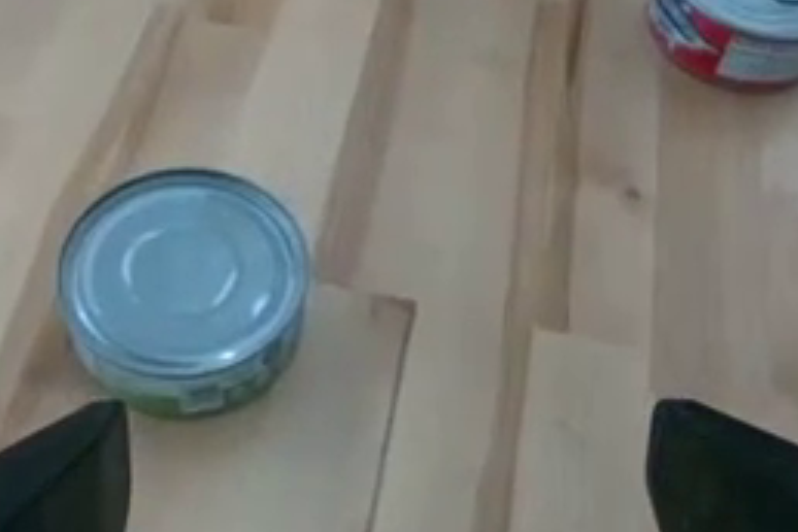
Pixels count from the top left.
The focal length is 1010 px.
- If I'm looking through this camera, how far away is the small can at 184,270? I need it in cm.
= 34
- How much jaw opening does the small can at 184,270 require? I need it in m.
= 0.08
